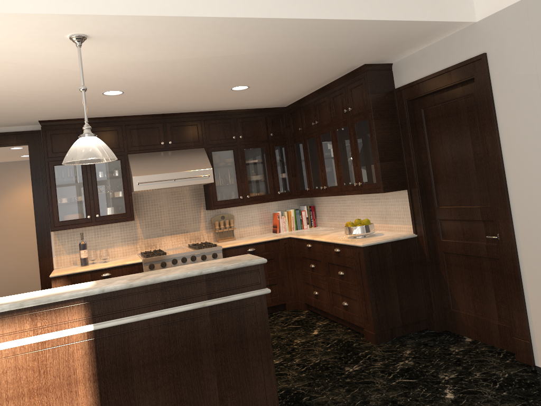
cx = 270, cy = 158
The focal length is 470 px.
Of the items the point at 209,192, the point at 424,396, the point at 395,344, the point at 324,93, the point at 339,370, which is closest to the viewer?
the point at 424,396

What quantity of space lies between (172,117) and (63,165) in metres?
1.37

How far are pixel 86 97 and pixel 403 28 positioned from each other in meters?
2.95

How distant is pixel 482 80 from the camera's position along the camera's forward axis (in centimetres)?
359

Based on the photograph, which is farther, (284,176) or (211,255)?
(284,176)

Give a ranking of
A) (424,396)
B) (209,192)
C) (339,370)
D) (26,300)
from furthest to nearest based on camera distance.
(209,192)
(339,370)
(424,396)
(26,300)

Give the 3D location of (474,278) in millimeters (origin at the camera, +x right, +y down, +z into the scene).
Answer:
(1746, 1021, 3989)

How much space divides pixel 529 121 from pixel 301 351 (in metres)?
2.73

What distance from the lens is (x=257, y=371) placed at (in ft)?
9.19

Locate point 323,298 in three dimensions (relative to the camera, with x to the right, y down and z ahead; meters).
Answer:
(0.59, 1.55, 5.18)

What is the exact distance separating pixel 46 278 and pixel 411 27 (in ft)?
15.5

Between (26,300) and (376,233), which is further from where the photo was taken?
(376,233)

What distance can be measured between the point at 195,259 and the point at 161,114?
1808 millimetres

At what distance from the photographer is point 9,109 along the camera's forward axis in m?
4.56

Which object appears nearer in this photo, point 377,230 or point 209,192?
point 377,230

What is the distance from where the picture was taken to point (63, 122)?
210 inches

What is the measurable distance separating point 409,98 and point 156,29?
252 cm

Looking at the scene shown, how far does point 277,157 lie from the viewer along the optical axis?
624 centimetres

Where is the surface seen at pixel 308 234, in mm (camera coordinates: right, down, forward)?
(458, 910, 5580)

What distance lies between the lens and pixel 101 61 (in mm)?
3421

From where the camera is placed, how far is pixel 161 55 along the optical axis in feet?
11.4

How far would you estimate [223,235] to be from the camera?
6.06 meters

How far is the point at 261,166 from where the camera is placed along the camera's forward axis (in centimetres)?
615
